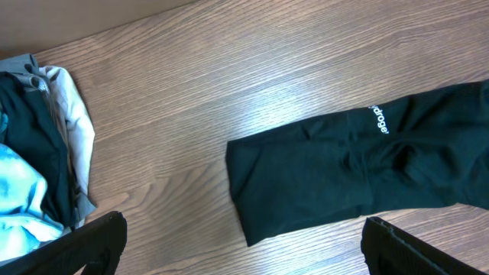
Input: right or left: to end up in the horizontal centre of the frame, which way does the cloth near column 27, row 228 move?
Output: right
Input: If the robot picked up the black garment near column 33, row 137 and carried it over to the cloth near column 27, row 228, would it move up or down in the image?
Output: down
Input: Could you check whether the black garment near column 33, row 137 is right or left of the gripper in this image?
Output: left
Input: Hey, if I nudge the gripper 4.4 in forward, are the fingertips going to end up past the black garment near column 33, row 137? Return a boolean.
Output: false
